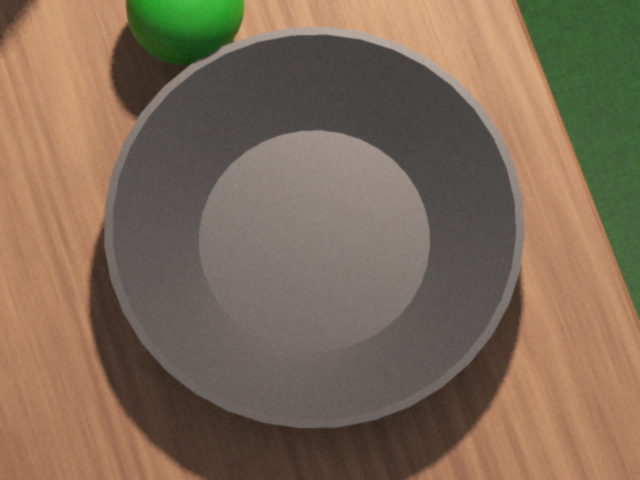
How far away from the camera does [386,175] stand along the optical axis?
1015 mm

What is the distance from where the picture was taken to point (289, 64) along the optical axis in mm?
1013

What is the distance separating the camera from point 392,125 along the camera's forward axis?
1.01 meters

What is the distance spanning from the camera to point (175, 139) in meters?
1.01

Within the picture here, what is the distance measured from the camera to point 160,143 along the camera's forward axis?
100.3 cm

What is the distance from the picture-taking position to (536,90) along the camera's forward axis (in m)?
1.03

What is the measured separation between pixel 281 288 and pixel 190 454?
2.66 inches

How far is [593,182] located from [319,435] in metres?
0.88

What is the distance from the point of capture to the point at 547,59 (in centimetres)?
186.9

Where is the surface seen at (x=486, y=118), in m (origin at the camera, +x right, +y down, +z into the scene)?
(0.059, -0.043, 1.000)

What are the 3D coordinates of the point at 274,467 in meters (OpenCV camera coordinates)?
(-0.016, 0.080, 0.987)

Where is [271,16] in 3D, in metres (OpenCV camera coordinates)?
(-0.018, -0.082, 1.037)

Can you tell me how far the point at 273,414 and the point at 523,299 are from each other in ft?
0.34

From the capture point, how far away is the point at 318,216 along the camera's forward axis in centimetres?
101.0

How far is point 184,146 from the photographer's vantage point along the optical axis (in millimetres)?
1008

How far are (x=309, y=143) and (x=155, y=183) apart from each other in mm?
59

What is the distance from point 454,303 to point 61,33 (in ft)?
0.58

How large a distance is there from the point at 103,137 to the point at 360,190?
0.314 ft
